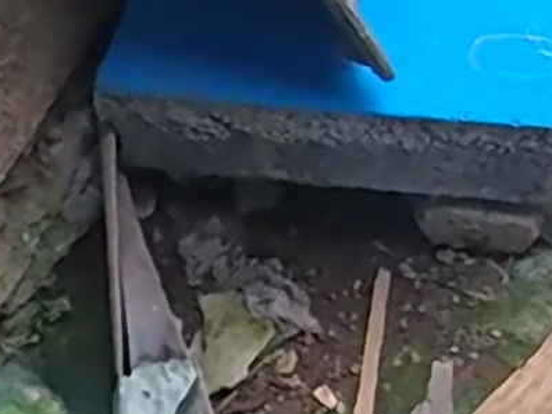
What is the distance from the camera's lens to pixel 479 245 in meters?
0.729

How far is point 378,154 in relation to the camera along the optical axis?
2.203 feet

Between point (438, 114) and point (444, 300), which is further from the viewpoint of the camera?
point (444, 300)

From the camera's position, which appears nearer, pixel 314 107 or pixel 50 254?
pixel 314 107

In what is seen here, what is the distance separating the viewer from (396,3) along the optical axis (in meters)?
0.698

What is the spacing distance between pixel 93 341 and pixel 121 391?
57 mm

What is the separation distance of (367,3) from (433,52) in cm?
6.8

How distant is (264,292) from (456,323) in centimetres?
15.5

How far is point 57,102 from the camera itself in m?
0.700

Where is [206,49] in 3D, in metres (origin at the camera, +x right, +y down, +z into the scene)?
(-0.053, -0.121, 0.697)

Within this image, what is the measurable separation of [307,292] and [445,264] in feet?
0.379

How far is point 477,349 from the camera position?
0.701m

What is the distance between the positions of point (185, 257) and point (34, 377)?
0.510ft

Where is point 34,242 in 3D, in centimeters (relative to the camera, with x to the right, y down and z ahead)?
(-18.5, 2.7, 70.5)

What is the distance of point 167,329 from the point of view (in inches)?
27.82

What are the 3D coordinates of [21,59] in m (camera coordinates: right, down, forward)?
(-0.175, -0.102, 0.633)

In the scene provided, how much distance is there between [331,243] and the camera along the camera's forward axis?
772 mm

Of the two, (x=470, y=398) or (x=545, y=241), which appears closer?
(x=470, y=398)

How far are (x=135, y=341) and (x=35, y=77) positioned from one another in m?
0.210

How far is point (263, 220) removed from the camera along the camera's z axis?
2.575ft

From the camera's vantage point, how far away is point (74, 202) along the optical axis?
28.93 inches
